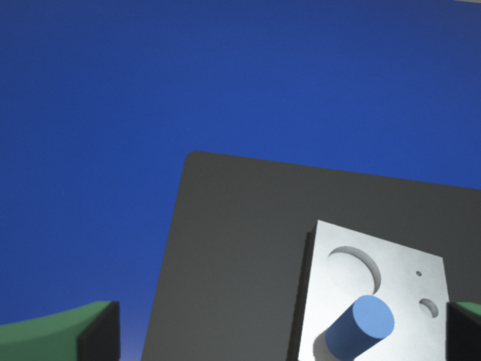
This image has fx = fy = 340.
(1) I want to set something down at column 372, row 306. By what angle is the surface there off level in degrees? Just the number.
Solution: 0
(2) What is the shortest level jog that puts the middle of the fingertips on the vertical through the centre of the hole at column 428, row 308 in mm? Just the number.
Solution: 191
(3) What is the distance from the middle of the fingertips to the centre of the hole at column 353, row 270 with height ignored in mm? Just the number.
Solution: 157
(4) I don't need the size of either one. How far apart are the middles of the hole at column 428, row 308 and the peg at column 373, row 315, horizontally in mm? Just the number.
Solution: 89
